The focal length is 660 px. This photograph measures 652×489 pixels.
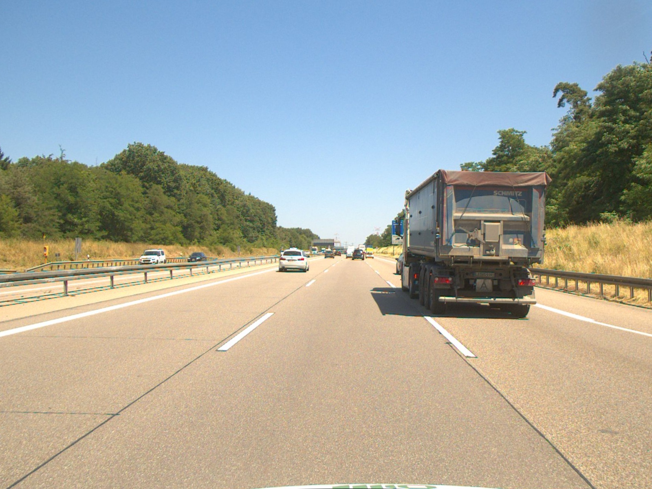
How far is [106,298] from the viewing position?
64.4ft

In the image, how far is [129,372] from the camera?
812cm

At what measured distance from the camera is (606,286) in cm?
2570

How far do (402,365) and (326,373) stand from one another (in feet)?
3.79

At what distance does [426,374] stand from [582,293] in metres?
19.3

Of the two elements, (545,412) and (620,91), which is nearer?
(545,412)

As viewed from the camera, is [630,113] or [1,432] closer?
[1,432]

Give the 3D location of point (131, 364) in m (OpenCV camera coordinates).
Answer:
(-2.53, 1.48, 8.64)

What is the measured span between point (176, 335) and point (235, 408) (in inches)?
214

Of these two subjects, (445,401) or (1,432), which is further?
(445,401)

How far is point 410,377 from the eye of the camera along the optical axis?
25.9 feet

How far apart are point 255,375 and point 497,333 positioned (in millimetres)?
6061

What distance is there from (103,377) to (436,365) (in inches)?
164

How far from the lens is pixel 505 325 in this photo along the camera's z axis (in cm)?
1368

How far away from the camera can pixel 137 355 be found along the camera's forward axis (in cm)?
928

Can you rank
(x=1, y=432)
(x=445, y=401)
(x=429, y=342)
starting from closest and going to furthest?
(x=1, y=432) < (x=445, y=401) < (x=429, y=342)

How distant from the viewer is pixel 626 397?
6.87 meters

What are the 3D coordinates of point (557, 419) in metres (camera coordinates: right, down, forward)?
(2.16, 1.55, 6.07)

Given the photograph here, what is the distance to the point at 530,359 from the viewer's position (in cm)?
921

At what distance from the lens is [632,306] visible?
19.6m

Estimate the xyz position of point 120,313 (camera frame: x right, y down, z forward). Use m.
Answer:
(-4.71, 1.50, 15.25)

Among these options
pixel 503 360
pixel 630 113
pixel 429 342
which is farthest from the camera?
pixel 630 113

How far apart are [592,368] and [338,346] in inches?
149
